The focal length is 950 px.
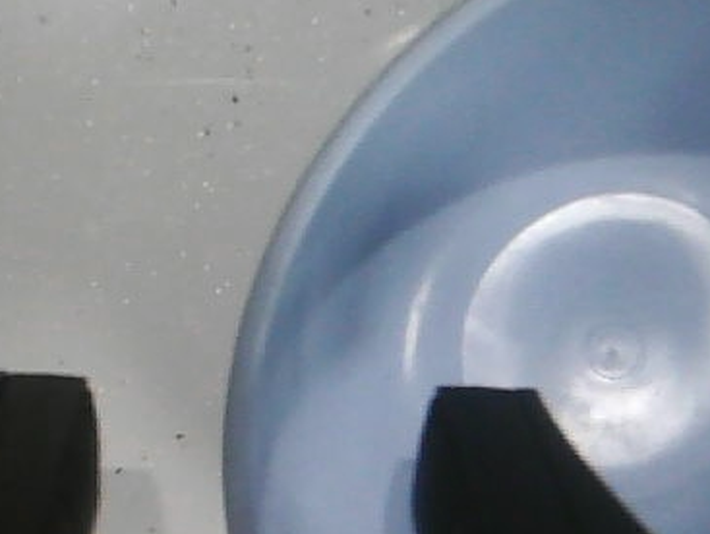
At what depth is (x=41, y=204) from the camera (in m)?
0.16

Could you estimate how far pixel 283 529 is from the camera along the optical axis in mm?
124

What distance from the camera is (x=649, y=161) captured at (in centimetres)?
16.7

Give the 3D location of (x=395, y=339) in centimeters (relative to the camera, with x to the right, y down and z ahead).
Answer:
(0.7, 1.2, 15.8)

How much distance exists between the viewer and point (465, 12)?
10.7 centimetres

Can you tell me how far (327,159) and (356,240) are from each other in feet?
0.10

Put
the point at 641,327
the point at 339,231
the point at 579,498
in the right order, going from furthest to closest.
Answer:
the point at 641,327, the point at 339,231, the point at 579,498

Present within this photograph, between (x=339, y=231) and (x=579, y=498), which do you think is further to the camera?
(x=339, y=231)

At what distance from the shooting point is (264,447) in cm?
11.9

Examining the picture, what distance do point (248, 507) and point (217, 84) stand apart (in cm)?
7.6

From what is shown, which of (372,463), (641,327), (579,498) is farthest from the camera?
(641,327)

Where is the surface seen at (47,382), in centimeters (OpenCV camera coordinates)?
(-3.6, 1.3, 10.8)

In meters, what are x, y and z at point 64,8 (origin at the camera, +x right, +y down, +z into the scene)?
(-0.049, -0.044, 0.156)

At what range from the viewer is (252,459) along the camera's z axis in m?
0.11

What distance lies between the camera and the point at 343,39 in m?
0.16

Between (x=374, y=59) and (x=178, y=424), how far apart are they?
2.85 inches

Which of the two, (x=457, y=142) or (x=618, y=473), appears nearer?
(x=457, y=142)

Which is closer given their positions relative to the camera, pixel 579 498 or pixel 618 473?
pixel 579 498

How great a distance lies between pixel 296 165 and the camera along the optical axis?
0.16 meters

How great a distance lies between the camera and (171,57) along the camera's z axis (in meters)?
0.16

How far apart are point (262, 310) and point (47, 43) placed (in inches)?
2.92
